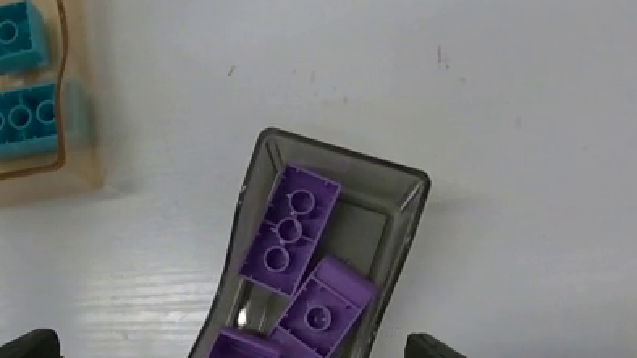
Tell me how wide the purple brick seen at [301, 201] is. I'd put it at 3.1 centimeters.
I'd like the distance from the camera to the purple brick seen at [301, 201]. The purple brick seen at [301, 201] sits about 32.8 centimeters away.
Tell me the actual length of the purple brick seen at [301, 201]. 6.2 centimeters, roughly.
